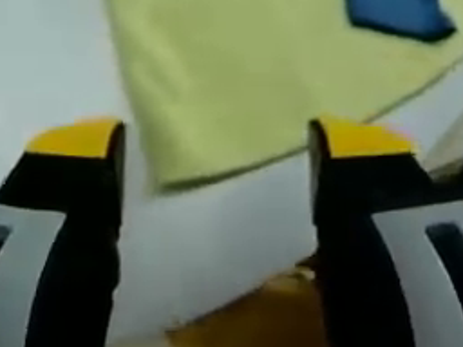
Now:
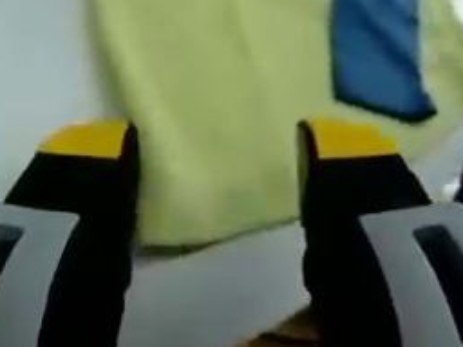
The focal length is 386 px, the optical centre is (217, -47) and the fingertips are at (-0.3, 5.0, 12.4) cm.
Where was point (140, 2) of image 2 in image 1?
out of view
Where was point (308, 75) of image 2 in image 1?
[320, 6]
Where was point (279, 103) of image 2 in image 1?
[293, 35]
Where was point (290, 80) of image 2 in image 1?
[303, 14]
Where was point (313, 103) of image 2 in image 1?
[328, 34]
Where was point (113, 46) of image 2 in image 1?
[125, 2]
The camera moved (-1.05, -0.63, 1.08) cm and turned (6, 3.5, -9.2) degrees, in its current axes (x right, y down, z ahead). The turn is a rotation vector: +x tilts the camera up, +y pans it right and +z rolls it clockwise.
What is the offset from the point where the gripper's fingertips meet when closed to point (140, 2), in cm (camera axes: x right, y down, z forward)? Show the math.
Match in image 1: out of view, so can't triangulate
Estimated depth ≈ 16.3 cm
Right of the camera = (x - centre x) × depth / focal length = (140 - 217) × 16.3 / 386 = -3.3 cm
Down from the camera = (y - centre y) × depth / focal length = (2 - (-47)) × 16.3 / 386 = 2.1 cm
From the fingertips = (right, down, depth) - fingertips = (-3.3, 2.1, 16.3) - (-0.3, 5.0, 12.4) = (-3.0, -2.9, 3.9) cm
Would closing now pinch that exact spot? no
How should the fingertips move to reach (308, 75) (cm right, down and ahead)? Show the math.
Match in image 1: (320, 6)
Lens distortion: small
With the camera's turn undone = (320, 6) rotated by (-6, -3.5, 9.2) degrees = (284, 61)
Parallax in x = 284 - 308 = -24 px
Pixels from centre = 284 - 217 = 67 px
Depth = (focal length × move right - pixels from centre × move ahead) / parallax = (386 × (-1.05) - 67 × 1.08) / (-24) = (-405.3 - 72.36) / (-24) = -477.66 / (-24) = 19.9 cm
Right of the camera ≈ 4.9 cm
Down from the camera ≈ 6.6 cm
From the fingertips = (right, down, depth) - fingertips = (4.9, 6.6, 19.9) - (-0.3, 5.0, 12.4) = (5.2, 1.6, 7.5) cm
Would closing now pinch that exact spot? no
